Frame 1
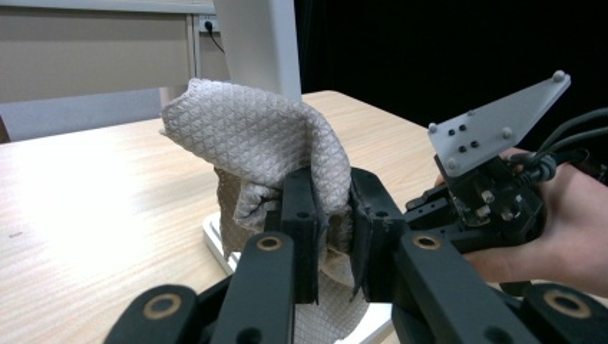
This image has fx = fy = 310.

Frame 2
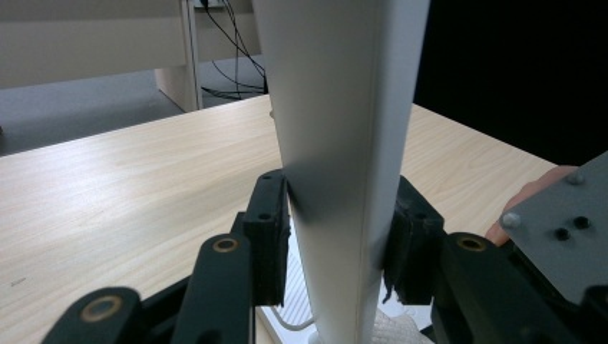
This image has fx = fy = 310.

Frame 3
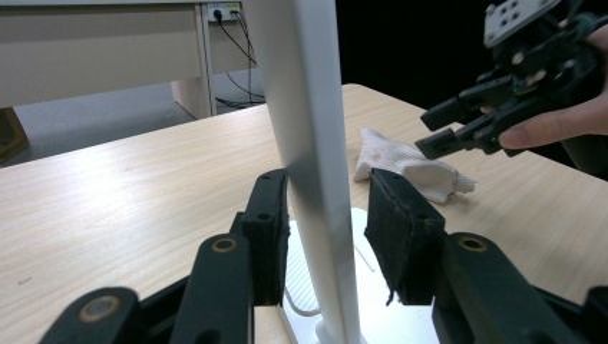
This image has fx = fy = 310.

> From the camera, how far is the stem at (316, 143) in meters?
It's about 0.078 m away.
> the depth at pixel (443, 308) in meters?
About 0.071 m from the camera.
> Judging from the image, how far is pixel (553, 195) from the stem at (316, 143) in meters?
About 0.441 m.
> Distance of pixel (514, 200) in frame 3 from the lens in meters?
Looks like 0.375 m.
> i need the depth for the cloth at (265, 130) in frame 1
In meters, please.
Looks like 0.096 m.
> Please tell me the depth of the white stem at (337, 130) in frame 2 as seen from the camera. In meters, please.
The depth is 0.068 m.
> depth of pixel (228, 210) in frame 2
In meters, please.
Maybe 0.324 m.
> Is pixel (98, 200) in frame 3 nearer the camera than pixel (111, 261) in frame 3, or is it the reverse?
Pixel (111, 261) in frame 3 is in front.
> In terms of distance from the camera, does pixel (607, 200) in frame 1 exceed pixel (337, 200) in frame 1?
yep
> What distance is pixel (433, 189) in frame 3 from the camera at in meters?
Estimated at 0.362 m.
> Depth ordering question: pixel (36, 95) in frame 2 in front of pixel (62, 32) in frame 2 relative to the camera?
nope
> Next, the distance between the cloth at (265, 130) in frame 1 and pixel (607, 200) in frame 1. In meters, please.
They're about 0.210 m apart.
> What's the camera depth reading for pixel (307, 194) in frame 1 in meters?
Somewhere near 0.086 m.
